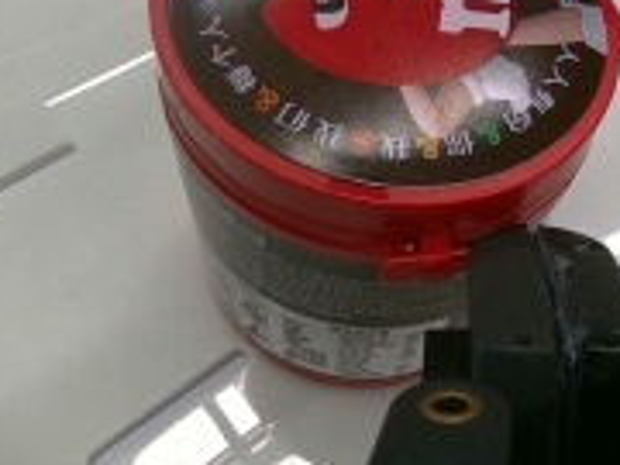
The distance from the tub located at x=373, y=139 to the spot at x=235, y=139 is 1.8 cm.
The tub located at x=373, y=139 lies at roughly 10.4 cm from the camera.
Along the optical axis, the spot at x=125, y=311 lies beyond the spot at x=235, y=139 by 6.2 cm.
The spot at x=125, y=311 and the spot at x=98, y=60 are 6.8 cm apart.
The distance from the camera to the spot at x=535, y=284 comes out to 8.7 cm.
